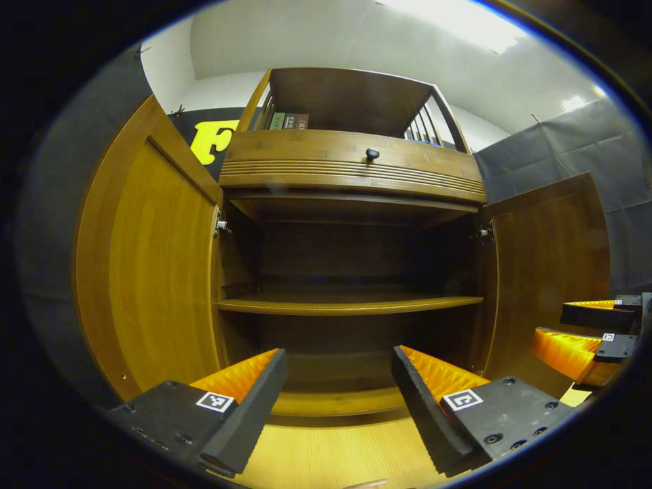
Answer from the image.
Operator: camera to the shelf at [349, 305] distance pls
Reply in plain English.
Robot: Close to 36.9cm.
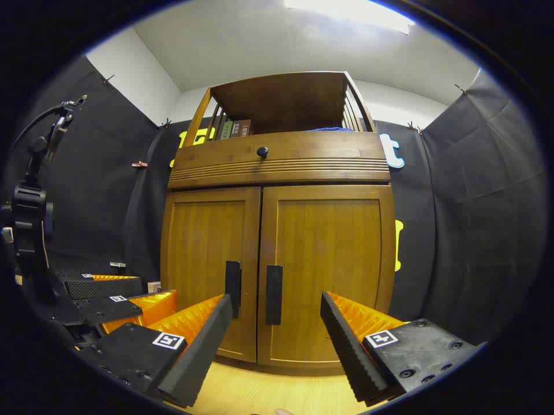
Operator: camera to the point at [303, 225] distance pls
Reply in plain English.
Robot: Close to 36.3cm.
